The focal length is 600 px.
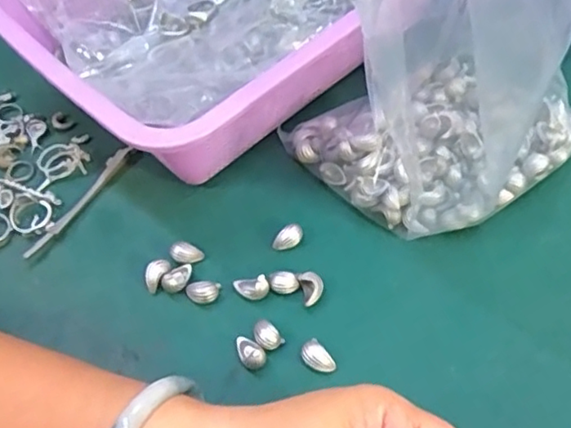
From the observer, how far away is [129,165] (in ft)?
1.34

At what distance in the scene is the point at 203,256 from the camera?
364mm

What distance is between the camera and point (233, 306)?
34.5cm

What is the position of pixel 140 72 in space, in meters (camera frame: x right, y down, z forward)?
(-0.097, -0.095, 0.400)

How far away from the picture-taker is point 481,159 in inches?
14.19

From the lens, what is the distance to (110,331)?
343mm

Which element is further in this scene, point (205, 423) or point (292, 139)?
point (292, 139)

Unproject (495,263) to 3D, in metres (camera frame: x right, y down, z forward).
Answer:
(0.124, 0.029, 0.352)

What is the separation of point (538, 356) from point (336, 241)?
130mm

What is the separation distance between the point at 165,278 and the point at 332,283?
0.10 m

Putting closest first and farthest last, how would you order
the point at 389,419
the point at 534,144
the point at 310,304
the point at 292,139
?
1. the point at 389,419
2. the point at 310,304
3. the point at 534,144
4. the point at 292,139

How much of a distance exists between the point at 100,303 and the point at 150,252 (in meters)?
0.04

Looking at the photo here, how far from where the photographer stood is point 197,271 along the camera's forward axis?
1.174 feet

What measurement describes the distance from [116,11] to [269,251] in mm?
224

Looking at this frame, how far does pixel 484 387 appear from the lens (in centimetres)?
31.1

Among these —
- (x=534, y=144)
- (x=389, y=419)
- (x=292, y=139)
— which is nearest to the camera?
(x=389, y=419)

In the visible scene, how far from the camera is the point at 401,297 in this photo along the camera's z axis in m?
0.34

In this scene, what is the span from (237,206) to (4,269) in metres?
0.15

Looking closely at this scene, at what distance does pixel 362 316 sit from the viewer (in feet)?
1.11

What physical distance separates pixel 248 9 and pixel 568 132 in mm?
231

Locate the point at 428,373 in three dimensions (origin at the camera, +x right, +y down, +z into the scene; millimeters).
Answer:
(76, 85, 318)

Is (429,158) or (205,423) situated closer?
(205,423)

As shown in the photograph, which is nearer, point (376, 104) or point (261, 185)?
point (376, 104)
